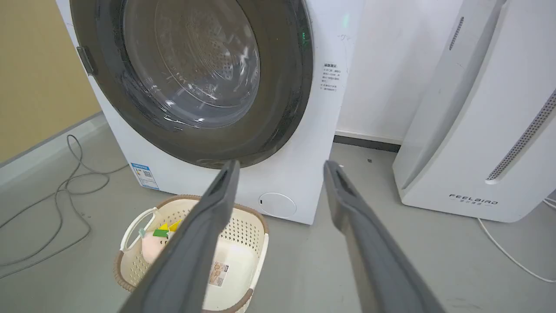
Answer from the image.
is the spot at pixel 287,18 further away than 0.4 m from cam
No.
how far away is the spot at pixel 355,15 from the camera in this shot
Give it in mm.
~310 mm.
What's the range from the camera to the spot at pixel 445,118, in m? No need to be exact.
~0.55 m.
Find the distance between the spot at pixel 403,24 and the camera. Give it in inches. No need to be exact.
~28 in.
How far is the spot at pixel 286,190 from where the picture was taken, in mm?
~571 mm.
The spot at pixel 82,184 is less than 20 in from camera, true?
No.
